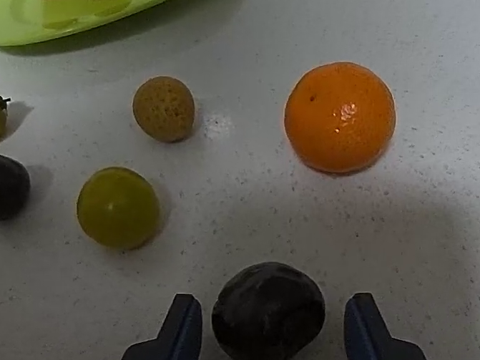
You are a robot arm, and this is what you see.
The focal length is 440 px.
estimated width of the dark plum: 0.030 m
